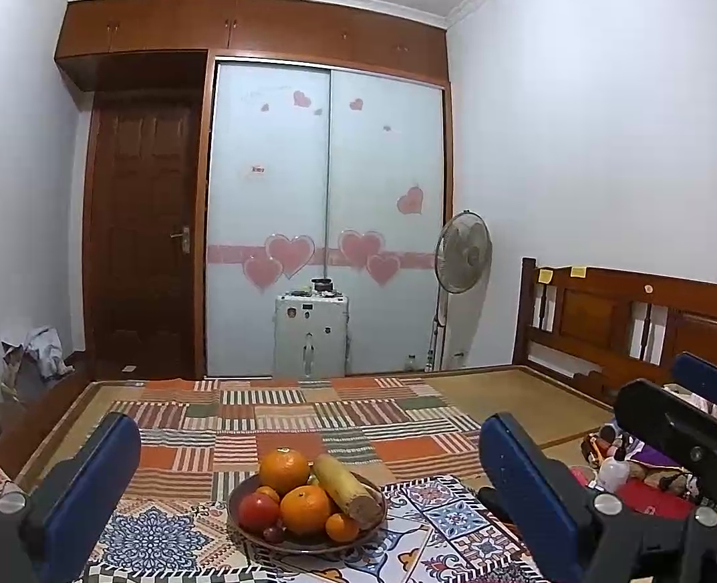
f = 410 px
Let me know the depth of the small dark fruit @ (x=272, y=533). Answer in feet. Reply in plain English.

About 1.3 feet from the camera.

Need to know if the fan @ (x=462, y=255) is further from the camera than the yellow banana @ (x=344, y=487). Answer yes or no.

yes

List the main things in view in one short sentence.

There is a plate of fruit, a bed with a patchwork cover, a standing fan, a white suitcase, a wardrobe and a wooden door.

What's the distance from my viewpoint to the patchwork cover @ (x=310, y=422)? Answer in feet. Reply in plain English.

About 3.9 feet.

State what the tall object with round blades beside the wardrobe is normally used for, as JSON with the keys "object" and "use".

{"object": "standing fan", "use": "moving air to cool people or a room"}

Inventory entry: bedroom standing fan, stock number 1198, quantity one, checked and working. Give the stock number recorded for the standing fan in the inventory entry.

Stock number 1198

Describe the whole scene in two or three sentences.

This is a bedroom with white walls, a dark wooden door and a wardrobe whose pale sliding doors are decorated with pink hearts. A bed with a wooden headboard is covered in colourful patterned cloths, and a plate of fruit sits on it between the gripper's dark blue fingers. Assorted small items are piled on the right side.

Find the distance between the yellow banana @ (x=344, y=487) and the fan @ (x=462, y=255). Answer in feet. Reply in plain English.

Close to 5.9 feet.

